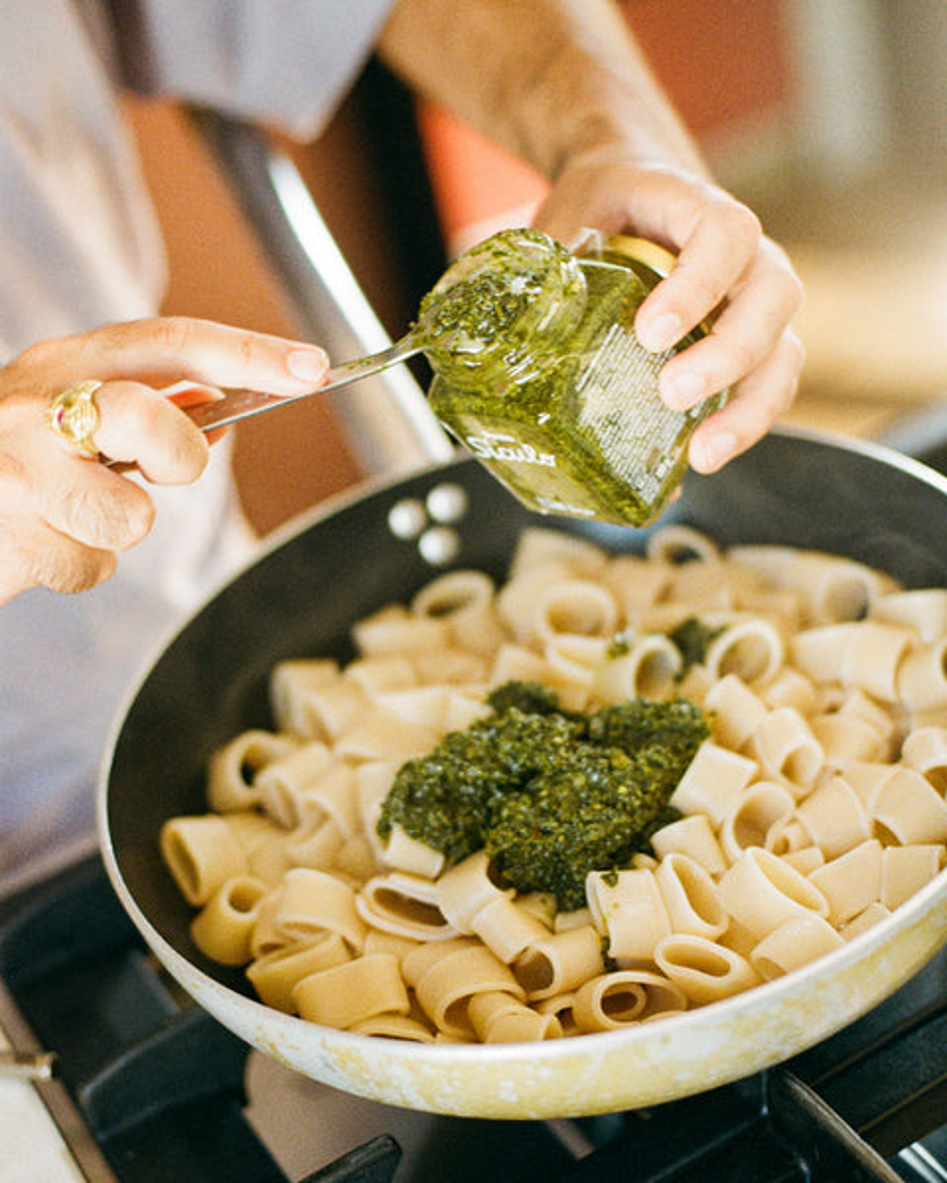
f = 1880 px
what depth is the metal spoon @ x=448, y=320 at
50.9 cm
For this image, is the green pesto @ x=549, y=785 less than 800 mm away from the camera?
Yes
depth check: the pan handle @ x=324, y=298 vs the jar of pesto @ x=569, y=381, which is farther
The pan handle
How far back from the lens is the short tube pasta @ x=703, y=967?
51.6 cm
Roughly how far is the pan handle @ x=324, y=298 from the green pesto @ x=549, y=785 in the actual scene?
28.4 cm
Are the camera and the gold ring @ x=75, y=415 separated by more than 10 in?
Yes
